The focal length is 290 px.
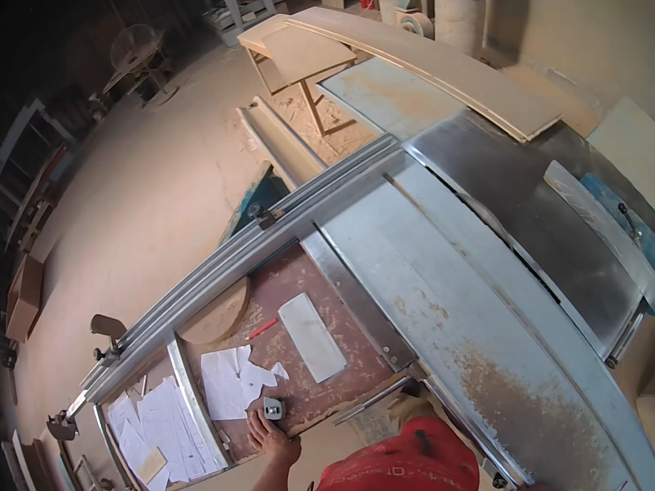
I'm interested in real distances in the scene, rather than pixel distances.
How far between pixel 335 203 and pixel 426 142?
0.38m

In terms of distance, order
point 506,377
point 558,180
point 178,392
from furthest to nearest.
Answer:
point 178,392 > point 558,180 > point 506,377

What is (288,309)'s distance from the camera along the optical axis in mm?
777

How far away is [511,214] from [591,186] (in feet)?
1.08

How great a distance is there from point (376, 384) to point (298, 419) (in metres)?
0.23

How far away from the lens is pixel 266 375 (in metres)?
0.71

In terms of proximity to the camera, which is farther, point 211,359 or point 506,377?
point 211,359

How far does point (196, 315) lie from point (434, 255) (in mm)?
726

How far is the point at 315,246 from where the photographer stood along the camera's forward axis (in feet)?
2.61

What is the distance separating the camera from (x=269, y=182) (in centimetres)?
145.2

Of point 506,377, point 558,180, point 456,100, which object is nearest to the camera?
point 506,377

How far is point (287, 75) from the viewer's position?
1.35m

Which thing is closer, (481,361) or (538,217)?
(481,361)

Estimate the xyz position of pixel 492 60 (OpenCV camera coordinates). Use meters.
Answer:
(1.580, -1.906, 2.078)

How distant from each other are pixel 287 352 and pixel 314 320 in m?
0.12

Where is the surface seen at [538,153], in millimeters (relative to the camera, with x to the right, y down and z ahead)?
(703, -325, 740)

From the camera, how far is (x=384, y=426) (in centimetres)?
124.9

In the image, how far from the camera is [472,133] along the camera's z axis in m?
0.83

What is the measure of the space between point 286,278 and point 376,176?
0.40 m

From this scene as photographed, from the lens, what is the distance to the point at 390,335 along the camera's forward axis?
2.141 ft

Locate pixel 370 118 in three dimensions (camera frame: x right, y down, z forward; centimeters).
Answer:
(15.3, -48.9, 101.6)

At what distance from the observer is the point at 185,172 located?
8.177 ft

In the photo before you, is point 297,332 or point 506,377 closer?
point 506,377
